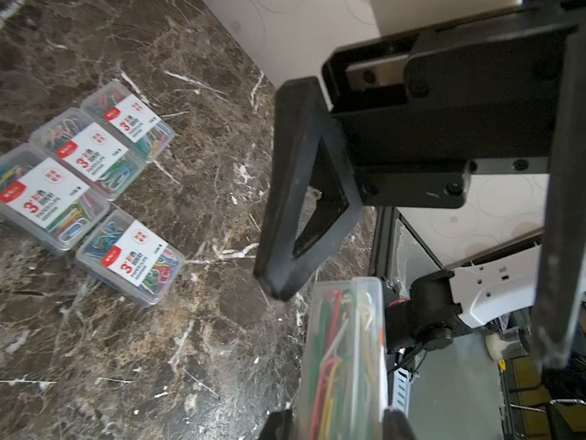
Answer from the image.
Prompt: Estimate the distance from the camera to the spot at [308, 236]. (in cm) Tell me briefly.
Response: Its depth is about 13.8 centimeters.

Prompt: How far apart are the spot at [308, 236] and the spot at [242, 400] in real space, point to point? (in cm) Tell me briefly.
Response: Close to 25.7 centimeters.

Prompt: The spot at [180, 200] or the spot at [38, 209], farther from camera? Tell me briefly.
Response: My answer is the spot at [180, 200].

